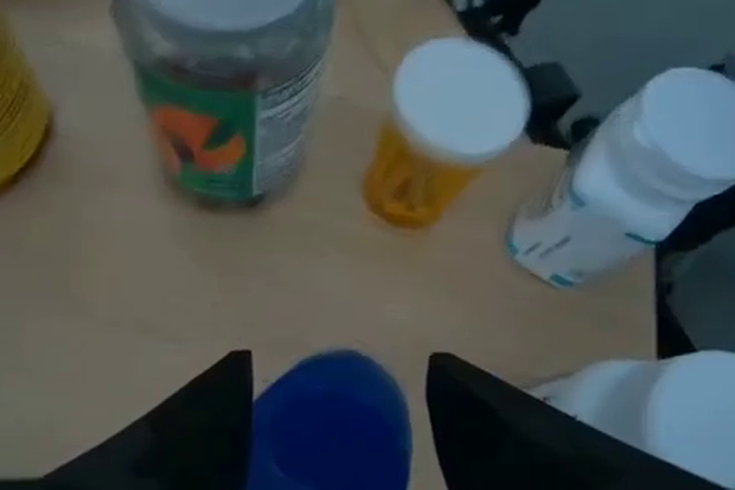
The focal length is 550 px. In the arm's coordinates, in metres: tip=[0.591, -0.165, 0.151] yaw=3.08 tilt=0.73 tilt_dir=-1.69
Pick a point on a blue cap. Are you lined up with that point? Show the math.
Blue cap: at (336, 398)
Going straight down, the gripper lands at: (341, 393)
Error right in the image ≈ -0.001 m
Error up in the image ≈ -0.001 m
Image right, in the arm's axes = (cos(yaw), sin(yaw)) = (cos(3.08), sin(3.08)) = (-0.998, 0.062)
Image up, in the arm's axes = (-sin(yaw), cos(yaw)) = (-0.062, -0.998)
Move = error right × image right + error up × image up = -0.001 × (-0.998, 0.062) + (-0.001) × (-0.062, -0.998) = (0.001, 0.001) m
New position = tip + move = (0.591, -0.165) + (0.001, 0.001) = (0.592, -0.164) m
Distance to move = √(0.001² + 0.001²) = 0.001 m
Lined up (within 0.02 m)? 0.001 < 0.02, so yes
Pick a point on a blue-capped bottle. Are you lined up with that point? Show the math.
Blue-capped bottle: at (329, 458)
Going straight down, the gripper lands at: (341, 393)
Error right in the image ≈ -0.003 m
Error up in the image ≈ -0.013 m
Image right, in the arm's axes = (cos(yaw), sin(yaw)) = (cos(3.08), sin(3.08)) = (-0.998, 0.062)
Image up, in the arm's axes = (-sin(yaw), cos(yaw)) = (-0.062, -0.998)
Move = error right × image right + error up × image up = -0.003 × (-0.998, 0.062) + (-0.013) × (-0.062, -0.998) = (0.004, 0.013) m
New position = tip + move = (0.591, -0.165) + (0.004, 0.013) = (0.595, -0.152) m
Distance to move = √(0.004² + 0.013²) = 0.014 m
Lined up (within 0.02 m)? 0.014 < 0.02, so yes
